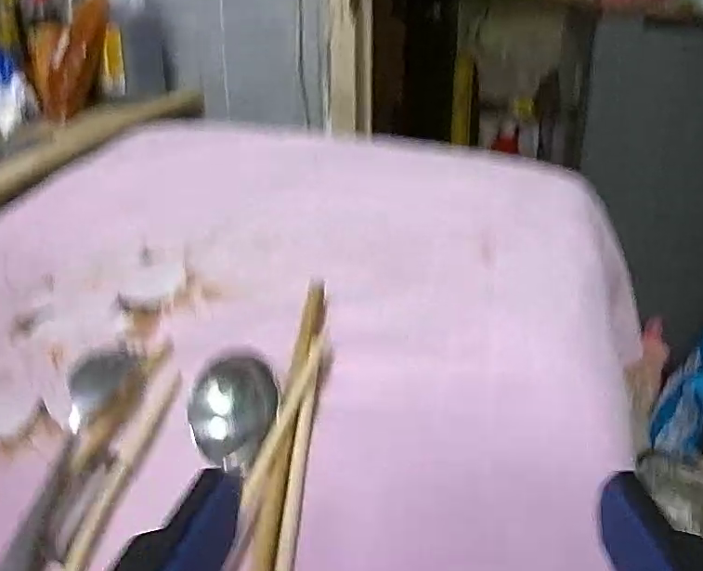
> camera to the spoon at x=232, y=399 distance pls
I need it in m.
Estimated at 0.207m.
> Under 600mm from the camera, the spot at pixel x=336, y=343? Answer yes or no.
yes
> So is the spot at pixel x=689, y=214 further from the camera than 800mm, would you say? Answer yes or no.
yes
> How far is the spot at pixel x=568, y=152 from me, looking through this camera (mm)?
About 1207mm from the camera.
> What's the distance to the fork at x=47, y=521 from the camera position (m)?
The fork at x=47, y=521 sits about 0.174m away.
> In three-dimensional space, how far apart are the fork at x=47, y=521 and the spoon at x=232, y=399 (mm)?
About 86mm apart.
